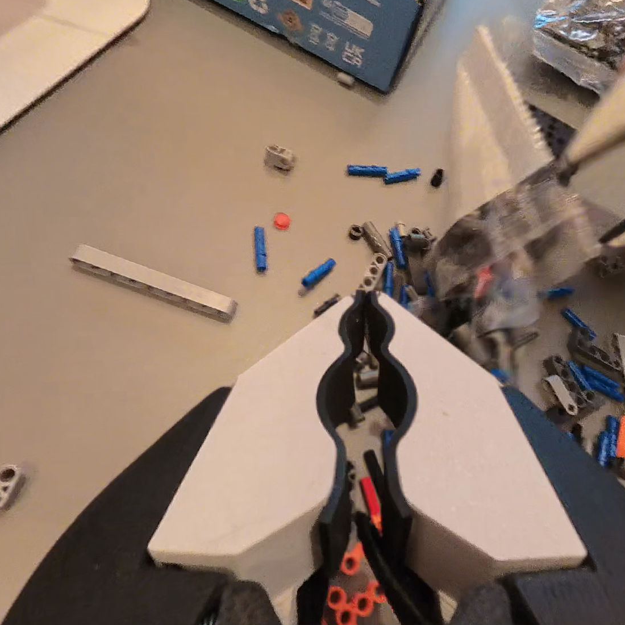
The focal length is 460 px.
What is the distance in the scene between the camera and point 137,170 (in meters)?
0.247

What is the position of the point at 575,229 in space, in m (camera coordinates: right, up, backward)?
(0.081, 0.024, -0.133)

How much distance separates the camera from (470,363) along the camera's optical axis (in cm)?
9.8

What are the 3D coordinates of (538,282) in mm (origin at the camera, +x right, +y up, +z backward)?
(78, 9, -148)

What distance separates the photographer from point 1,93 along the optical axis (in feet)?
0.812

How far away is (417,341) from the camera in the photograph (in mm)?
107

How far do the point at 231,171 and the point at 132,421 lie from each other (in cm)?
13.8

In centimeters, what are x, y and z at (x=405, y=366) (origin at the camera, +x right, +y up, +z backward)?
(2.1, -1.3, -9.9)

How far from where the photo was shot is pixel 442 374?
95 mm

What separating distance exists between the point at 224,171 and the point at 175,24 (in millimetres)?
108

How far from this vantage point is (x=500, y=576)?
57 mm

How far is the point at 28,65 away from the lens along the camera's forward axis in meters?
0.258

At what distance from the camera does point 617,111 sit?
13.3cm

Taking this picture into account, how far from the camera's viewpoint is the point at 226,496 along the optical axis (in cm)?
7.3

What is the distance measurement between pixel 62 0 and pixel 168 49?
55 millimetres
